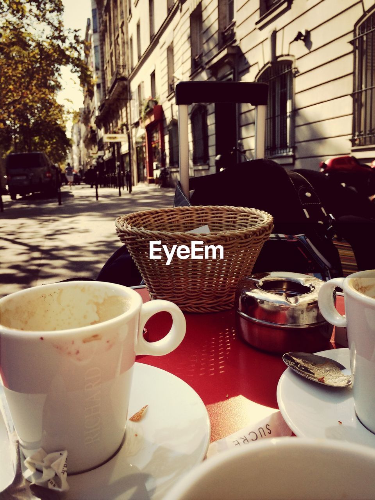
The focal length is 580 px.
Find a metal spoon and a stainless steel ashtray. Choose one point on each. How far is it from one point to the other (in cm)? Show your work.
Metal spoon: at (318, 369), depth ≈ 45.4 cm
Stainless steel ashtray: at (281, 312), depth ≈ 51.0 cm
Offset across the image ≈ 4.3 cm
Depth offset = 51.0 - 45.4 = 5.6 cm
Straight-line distance = sqrt(offset across the image^2 + depth offset^2) = sqrt(4.3^2 + 5.6^2) = 7.1 cm
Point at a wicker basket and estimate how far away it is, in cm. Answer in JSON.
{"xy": [191, 272], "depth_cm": 60.2}
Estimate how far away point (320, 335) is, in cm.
52.4
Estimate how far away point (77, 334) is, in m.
0.364
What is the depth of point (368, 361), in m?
0.400
